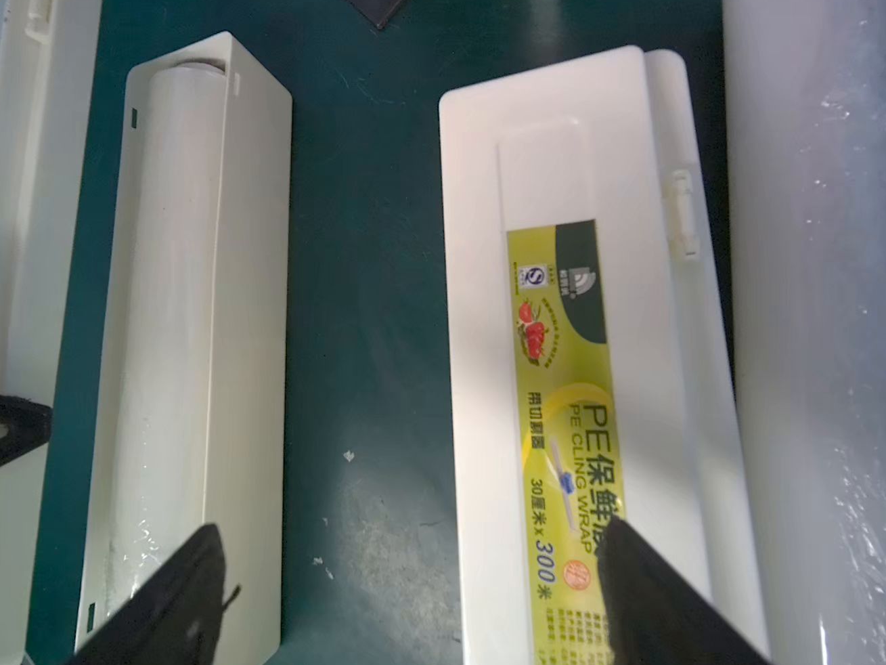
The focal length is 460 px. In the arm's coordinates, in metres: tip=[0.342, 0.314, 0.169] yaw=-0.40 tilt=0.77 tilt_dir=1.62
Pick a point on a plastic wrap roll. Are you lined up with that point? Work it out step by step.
Plastic wrap roll: pixel (174, 307)
Where the gripper would land, going straight down: (478, 502)
Offset right in the picture: about -0.171 m
Offset up in the picture: about 0.078 m
Picture right, in the arm's axes = (cos(yaw), sin(yaw)) = (cos(-0.40), sin(-0.40)) = (0.921, -0.389)
Picture up, in the arm's axes = (-sin(yaw), cos(yaw)) = (0.389, 0.921)
Move = offset right * picture right + offset up * picture up = -0.171 * (0.921, -0.389) + 0.078 * (0.389, 0.921) = (-0.127, 0.138) m
New position = tip + move = (0.342, 0.314) + (-0.127, 0.138) = (0.215, 0.452) m
Length of the move = sqrt((-0.127)^2 + 0.138^2) = 0.188 m
Lined up (within 0.02 m)? 0.188 >= 0.02, so no
